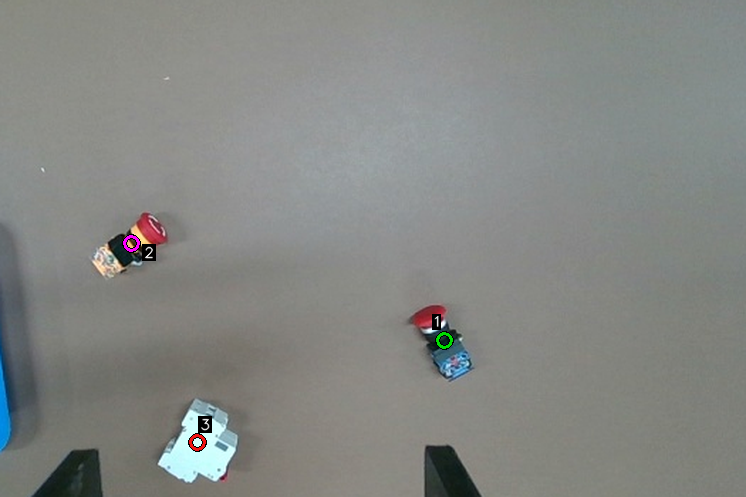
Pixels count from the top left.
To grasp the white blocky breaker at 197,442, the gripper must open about 6.3 centimeters.
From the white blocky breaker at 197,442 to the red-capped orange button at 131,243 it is 22.6 centimeters.
